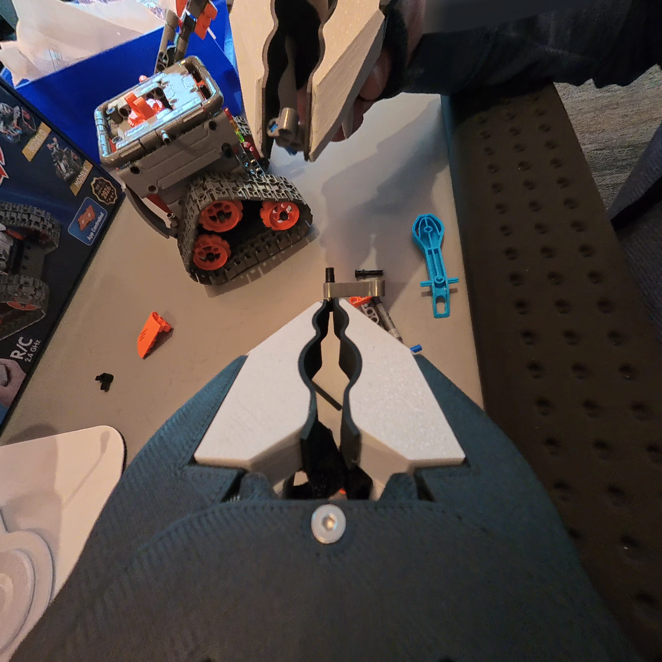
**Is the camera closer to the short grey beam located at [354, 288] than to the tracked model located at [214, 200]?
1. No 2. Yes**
2. Yes

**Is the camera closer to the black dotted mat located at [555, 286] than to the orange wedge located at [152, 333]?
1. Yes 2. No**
1. Yes

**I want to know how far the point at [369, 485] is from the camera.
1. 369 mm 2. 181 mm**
2. 181 mm

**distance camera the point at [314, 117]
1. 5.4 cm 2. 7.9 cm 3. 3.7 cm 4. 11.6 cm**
4. 11.6 cm

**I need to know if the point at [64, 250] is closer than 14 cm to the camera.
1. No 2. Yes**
1. No

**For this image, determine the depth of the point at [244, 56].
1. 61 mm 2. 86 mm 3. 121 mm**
3. 121 mm

